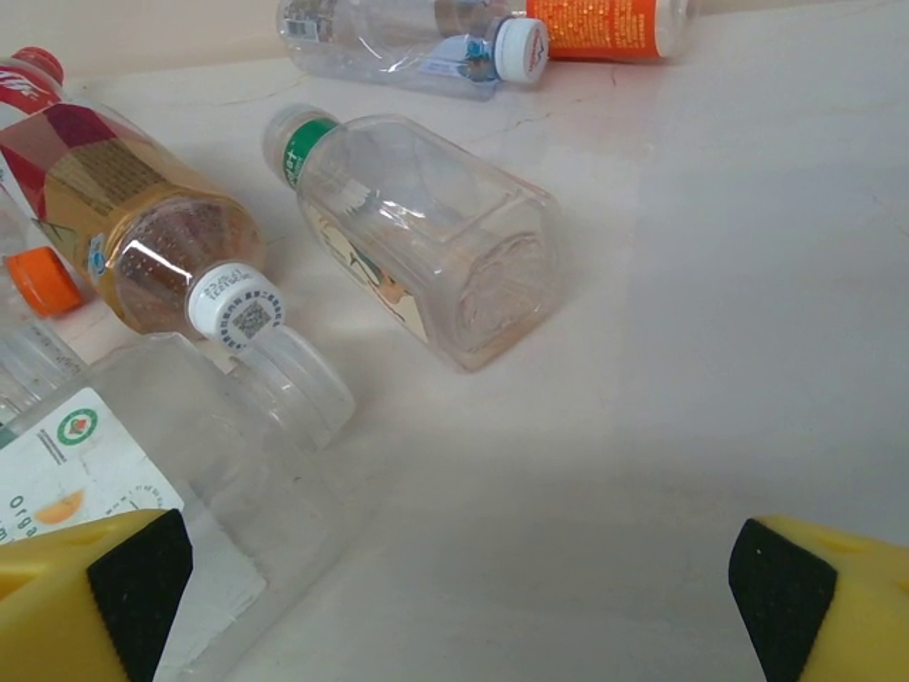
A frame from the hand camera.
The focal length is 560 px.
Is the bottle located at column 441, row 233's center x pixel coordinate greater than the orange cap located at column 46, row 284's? Yes
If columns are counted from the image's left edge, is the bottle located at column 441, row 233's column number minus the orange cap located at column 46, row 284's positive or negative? Positive
